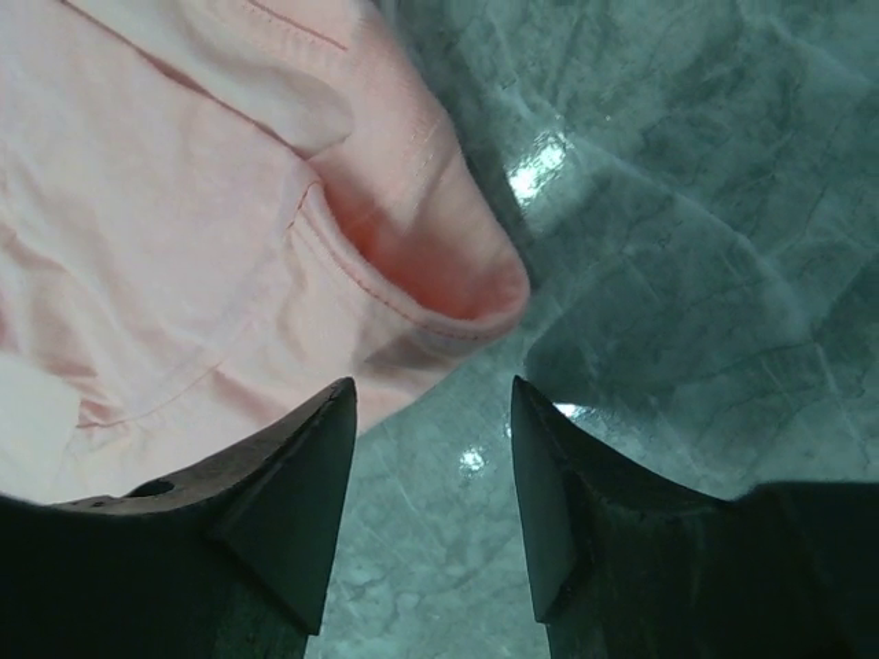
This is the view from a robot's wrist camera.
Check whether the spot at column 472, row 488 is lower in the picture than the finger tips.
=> Yes.
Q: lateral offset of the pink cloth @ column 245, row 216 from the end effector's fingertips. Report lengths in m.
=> Seen from the wrist camera, the pink cloth @ column 245, row 216 is offset from the fingertips by 0.059 meters left.
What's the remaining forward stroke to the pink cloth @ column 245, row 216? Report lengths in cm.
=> Measured along the approach axis, the fingertips are short of the pink cloth @ column 245, row 216 by 5.1 centimeters.
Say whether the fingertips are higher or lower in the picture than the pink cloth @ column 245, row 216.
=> In the picture, the fingertips appear lower than the pink cloth @ column 245, row 216.
